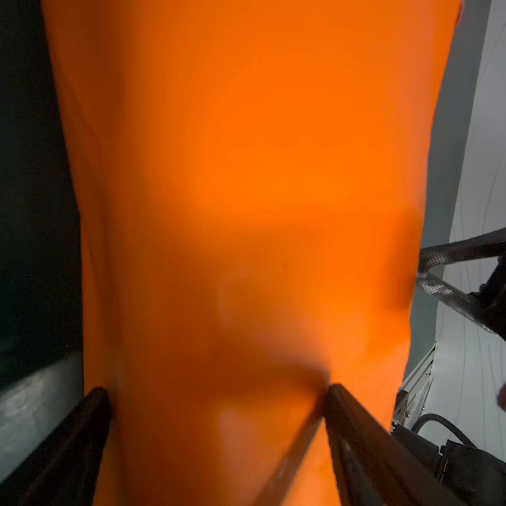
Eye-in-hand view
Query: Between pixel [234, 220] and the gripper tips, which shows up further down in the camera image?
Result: the gripper tips
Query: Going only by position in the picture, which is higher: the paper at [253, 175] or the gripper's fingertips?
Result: the paper at [253, 175]
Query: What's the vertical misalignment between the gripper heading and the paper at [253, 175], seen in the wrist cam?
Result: up 2.8 inches
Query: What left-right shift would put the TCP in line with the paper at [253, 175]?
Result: right 0.4 inches
